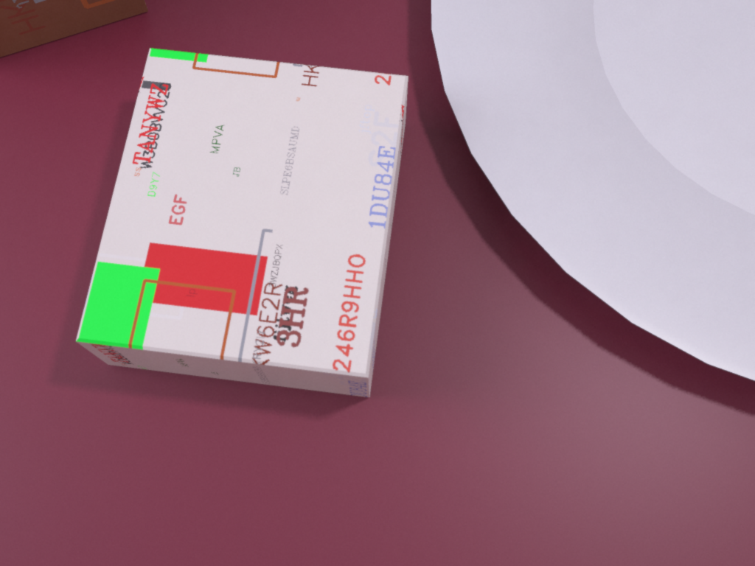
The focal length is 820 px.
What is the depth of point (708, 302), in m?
0.23
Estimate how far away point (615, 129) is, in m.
0.25
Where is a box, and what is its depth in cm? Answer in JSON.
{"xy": [250, 223], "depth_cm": 22.0}
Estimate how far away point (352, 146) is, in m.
0.23
